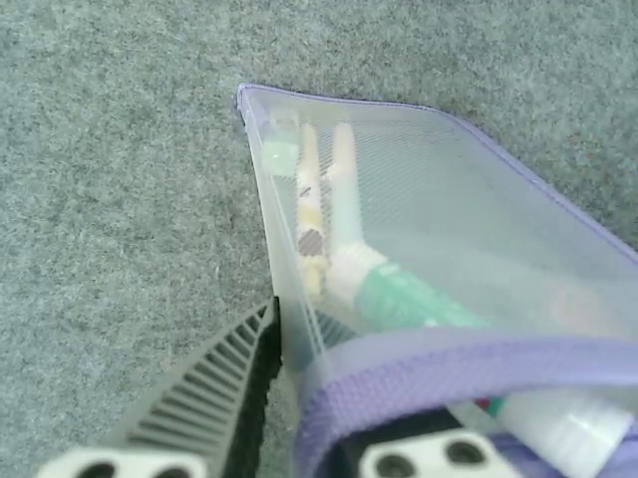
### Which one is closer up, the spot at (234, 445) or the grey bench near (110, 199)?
spot at (234, 445)

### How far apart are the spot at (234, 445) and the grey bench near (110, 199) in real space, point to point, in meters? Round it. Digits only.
0.20

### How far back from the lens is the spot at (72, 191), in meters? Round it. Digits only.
0.24

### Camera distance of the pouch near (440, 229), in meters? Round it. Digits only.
0.21

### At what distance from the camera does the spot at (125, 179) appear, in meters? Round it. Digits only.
0.24

